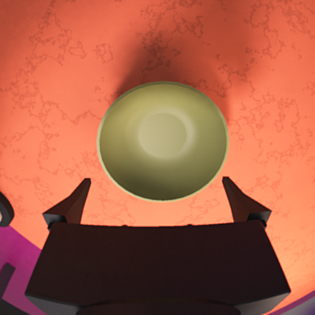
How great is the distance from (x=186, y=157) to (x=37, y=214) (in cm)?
27.1

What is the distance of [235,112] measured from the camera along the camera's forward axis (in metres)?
0.23

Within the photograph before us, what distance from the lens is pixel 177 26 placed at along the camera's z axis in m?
0.19

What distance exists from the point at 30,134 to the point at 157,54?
0.633 ft

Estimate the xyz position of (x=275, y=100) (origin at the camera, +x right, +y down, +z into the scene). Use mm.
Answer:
(147, -70, 222)

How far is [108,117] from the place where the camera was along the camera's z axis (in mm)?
195

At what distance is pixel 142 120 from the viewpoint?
0.760 feet

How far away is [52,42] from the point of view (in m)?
0.19

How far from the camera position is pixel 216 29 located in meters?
0.19

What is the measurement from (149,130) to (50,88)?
13.0cm

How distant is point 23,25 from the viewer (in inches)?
6.90

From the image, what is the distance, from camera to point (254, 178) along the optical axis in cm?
27.5

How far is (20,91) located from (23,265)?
7.648 ft

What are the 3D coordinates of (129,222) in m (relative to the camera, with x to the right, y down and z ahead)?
(-0.043, 0.101, 0.312)

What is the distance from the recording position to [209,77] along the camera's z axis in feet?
0.70

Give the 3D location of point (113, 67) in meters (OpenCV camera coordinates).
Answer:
(-0.047, -0.098, 0.207)

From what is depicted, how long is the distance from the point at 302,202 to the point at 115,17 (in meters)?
0.40
